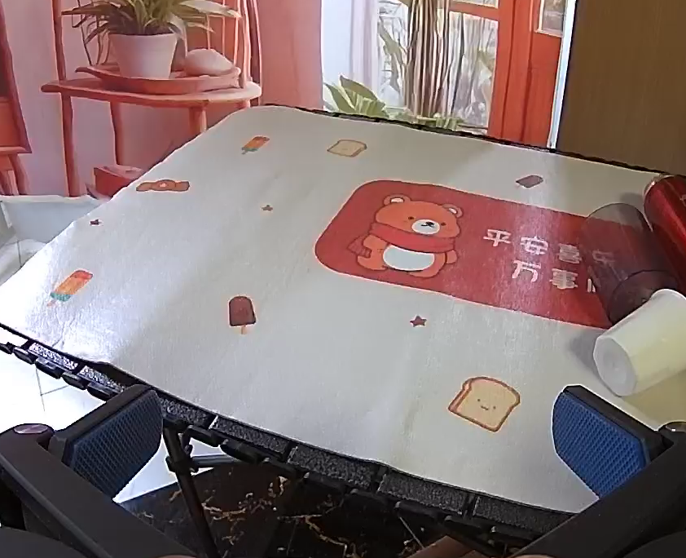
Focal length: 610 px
- pixel (65, 173) camera distance (cm): 120.0
- larger camera distance pixel (239, 361) or pixel (103, 170): pixel (103, 170)
- depth to pixel (548, 214) (cm): 61.7
- pixel (653, 352) camera depth (cm): 38.5
